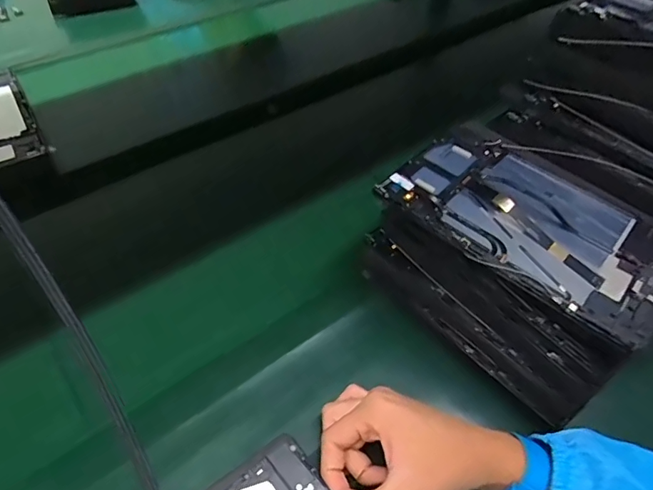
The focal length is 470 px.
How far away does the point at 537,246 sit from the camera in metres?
0.411

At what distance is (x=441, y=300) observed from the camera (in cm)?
45.7

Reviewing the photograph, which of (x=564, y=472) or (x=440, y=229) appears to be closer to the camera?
(x=564, y=472)

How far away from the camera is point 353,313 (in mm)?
502

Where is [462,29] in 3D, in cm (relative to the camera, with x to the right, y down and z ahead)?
(28.0, -44.3, 98.1)

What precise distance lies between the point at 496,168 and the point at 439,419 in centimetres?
24.4

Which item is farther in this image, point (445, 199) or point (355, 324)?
point (355, 324)

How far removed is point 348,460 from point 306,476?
3.6 centimetres

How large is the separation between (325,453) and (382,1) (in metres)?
1.147

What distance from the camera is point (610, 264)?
1.321 ft

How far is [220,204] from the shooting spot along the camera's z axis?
74.1 cm

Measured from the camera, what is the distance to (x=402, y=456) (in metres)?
0.352

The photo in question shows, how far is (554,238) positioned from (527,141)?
132mm

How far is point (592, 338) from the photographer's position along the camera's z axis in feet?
1.206

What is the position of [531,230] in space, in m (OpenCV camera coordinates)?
(0.179, -0.013, 0.420)

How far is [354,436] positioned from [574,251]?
241 millimetres

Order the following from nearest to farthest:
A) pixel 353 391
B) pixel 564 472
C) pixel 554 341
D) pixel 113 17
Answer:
pixel 564 472 < pixel 554 341 < pixel 353 391 < pixel 113 17

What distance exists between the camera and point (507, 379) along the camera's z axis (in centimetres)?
43.7

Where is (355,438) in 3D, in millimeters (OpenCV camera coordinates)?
(23, 151, 369)

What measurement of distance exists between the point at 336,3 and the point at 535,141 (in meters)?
0.894

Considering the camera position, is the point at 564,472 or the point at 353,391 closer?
the point at 564,472

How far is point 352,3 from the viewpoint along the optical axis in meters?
1.213

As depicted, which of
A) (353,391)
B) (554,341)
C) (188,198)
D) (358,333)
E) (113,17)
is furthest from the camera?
(113,17)
